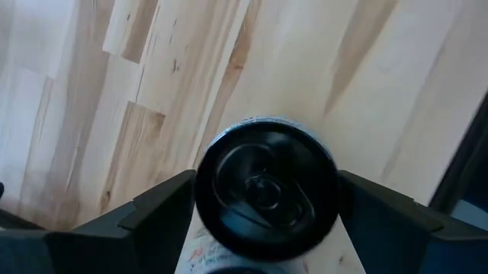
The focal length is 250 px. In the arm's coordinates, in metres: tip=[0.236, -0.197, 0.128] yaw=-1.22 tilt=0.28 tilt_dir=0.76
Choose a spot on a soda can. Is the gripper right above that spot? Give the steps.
Soda can: pixel (265, 187)
Where the gripper would land: (268, 181)
Error right in the picture ≈ -0.001 m
Error up in the picture ≈ 0.000 m
Picture right, in the arm's axes = (cos(yaw), sin(yaw)) = (cos(-1.22), sin(-1.22)) = (0.344, -0.939)
Picture up, in the arm's axes = (-sin(yaw), cos(yaw)) = (0.939, 0.344)
Move = error right · picture right + error up · picture up = -0.001 · (0.344, -0.939) + 0.000 · (0.939, 0.344) = (0.000, 0.001) m
Target = tip + move = (0.236, -0.197) + (0.000, 0.001) = (0.236, -0.196) m
Length of the move = √(0.000² + 0.001²) = 0.001 m
Lined up (within 0.02 m)? 0.001 < 0.02, so yes
